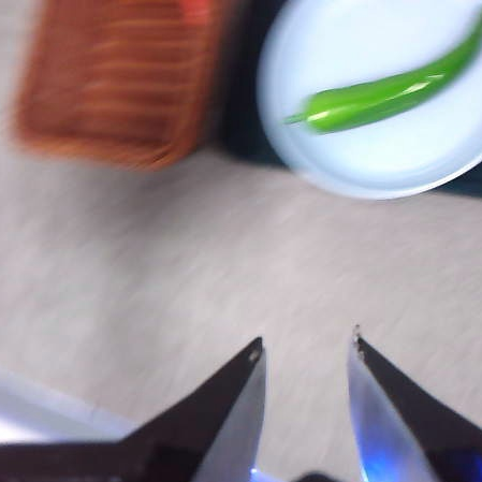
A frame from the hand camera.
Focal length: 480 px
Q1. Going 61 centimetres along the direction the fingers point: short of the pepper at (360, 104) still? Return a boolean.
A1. False

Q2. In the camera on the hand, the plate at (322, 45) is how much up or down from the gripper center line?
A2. Up 9.0 centimetres

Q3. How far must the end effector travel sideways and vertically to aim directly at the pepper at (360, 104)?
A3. Right 4.0 centimetres and up 4.7 centimetres

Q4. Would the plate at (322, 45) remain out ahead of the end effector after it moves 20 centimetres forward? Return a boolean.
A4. True

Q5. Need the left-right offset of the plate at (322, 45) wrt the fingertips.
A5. Right 1.3 centimetres

